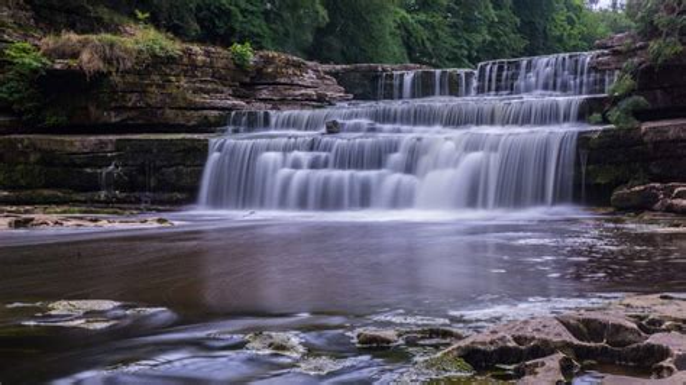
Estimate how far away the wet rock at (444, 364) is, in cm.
356.1
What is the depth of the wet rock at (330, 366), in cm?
372.7
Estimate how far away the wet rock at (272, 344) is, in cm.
412.1
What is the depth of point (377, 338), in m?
4.109
